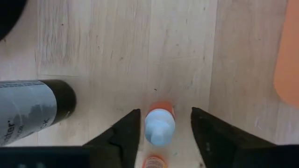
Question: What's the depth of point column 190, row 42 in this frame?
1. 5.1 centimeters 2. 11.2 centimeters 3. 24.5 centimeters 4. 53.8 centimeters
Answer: 2.

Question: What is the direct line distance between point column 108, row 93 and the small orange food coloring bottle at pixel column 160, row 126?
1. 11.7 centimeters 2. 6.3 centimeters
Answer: 2.

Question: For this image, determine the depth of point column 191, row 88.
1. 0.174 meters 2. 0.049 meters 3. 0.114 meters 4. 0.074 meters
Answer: 3.

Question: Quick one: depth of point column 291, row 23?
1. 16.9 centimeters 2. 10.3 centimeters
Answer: 2.

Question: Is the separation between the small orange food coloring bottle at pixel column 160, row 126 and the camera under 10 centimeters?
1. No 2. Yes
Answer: 2.

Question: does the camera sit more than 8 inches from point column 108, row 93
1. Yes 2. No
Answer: 2.

